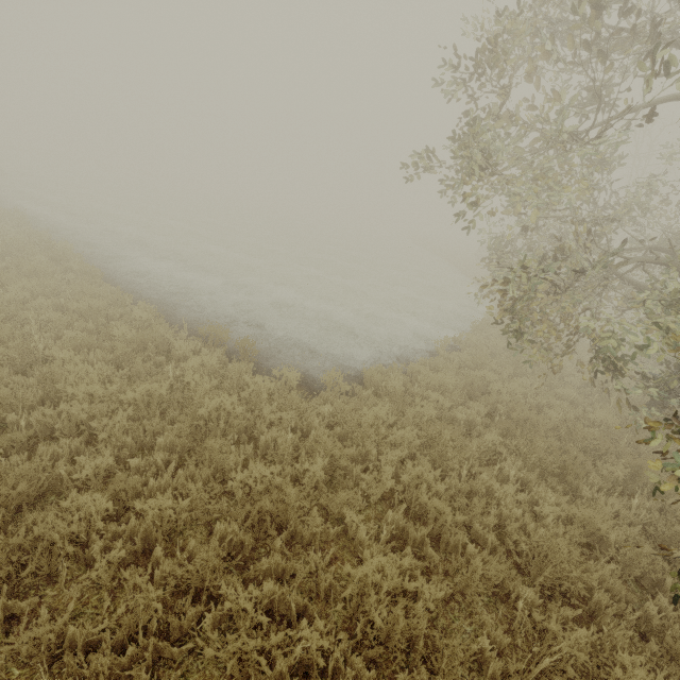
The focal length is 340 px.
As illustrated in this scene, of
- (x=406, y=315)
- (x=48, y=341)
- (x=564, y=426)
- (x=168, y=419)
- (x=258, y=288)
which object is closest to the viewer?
(x=168, y=419)

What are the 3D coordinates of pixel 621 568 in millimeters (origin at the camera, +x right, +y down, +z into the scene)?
(3774, 3075, 4566)

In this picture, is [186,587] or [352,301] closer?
[186,587]

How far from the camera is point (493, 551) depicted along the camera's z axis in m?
4.39

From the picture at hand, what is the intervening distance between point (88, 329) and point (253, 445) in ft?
15.1

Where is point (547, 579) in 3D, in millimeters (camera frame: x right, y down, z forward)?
(2460, 2838, 4027)

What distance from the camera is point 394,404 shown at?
6.64 metres

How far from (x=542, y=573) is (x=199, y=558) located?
3944 mm

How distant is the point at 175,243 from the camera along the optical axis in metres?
17.9

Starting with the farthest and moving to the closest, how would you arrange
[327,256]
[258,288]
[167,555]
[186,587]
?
[327,256] → [258,288] → [167,555] → [186,587]

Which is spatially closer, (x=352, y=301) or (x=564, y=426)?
(x=564, y=426)

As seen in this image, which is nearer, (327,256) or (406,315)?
(406,315)

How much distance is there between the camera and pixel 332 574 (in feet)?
11.6

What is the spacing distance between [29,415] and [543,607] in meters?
6.74

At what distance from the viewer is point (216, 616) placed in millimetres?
3039

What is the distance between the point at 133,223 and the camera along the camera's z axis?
802 inches

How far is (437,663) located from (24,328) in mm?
8351

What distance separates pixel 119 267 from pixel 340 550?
40.5 feet

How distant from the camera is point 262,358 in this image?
8031 millimetres

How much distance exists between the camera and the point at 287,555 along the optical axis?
3.86m
